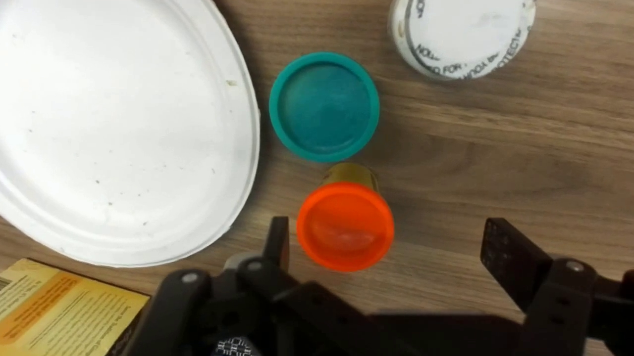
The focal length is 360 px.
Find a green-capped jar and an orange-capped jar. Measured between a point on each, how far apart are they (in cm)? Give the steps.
Green-capped jar: pixel (324, 107), depth ≈ 16.8 cm
Orange-capped jar: pixel (343, 228), depth ≈ 17.6 cm
Difference in the image plane ≈ 5.8 cm
Depth difference = 17.6 − 16.8 = 0.8 cm
Total distance = √(difference in the image plane² + depth difference²) = √(5.8² + 0.8²) = 5.9 cm
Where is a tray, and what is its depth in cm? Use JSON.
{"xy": [129, 123], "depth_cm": 23.8}
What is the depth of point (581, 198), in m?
0.221
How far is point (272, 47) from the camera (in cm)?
21.0
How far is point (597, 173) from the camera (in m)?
0.214
